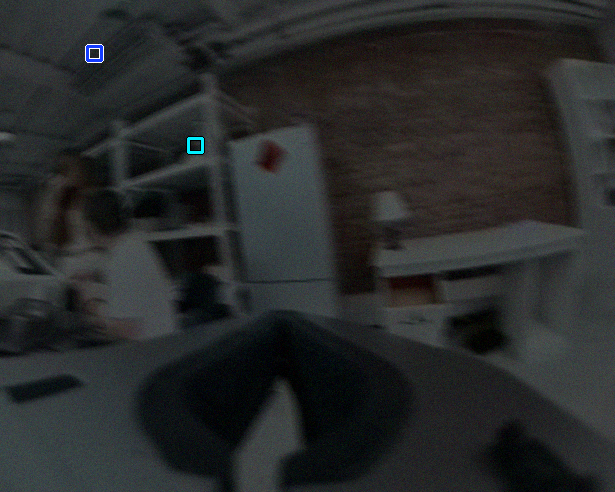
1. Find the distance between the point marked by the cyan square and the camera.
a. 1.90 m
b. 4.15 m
a. 1.90 m
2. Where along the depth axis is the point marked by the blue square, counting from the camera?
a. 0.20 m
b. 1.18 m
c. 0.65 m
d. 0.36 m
b. 1.18 m
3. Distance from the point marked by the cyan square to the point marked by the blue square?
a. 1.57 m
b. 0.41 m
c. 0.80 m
a. 1.57 m
